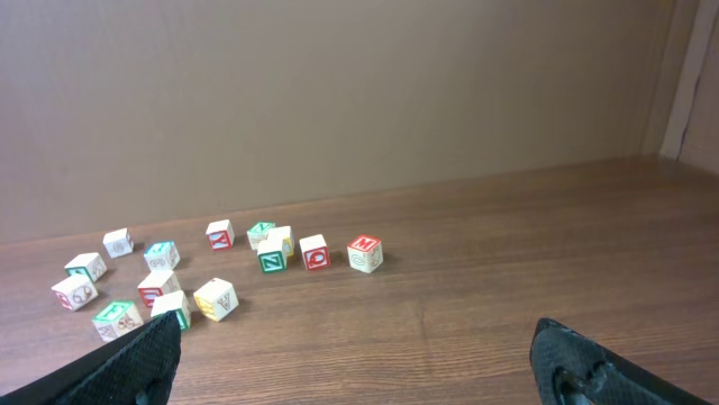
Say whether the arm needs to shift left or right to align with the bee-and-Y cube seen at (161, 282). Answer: Left!
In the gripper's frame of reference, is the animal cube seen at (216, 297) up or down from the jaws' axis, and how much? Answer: The gripper should go 17.9 cm down.
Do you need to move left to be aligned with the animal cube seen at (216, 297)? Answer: Yes
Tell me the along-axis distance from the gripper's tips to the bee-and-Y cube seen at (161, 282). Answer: 26.6 cm along the approach axis.
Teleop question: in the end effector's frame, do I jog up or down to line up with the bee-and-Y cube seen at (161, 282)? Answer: Move down.
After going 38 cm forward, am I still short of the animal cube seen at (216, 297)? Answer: No
